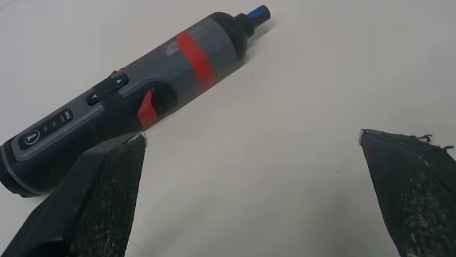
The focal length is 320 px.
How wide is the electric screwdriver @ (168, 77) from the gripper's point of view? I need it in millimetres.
34 mm

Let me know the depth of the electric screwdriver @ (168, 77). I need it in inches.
6.6 in

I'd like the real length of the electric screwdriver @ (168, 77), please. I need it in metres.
0.174 m

